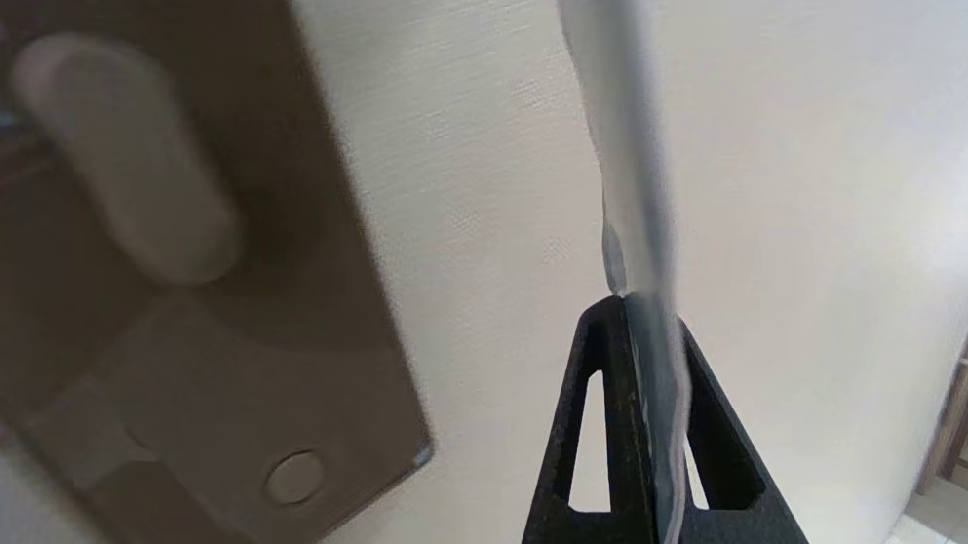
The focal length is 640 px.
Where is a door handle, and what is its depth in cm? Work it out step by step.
Location: (126, 161)
Opposite edges: (85, 187), (187, 117)
Size in the image = √((187 − 85)² + (187 − 117)²) = 124 px
True size ≈ 2.4 cm
Depth = focal length × true size ÷ size in the image = 640 × 2.4 ÷ 124 = 12.4 cm
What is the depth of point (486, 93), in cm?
21.5
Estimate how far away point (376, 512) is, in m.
0.241
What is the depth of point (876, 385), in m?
0.688
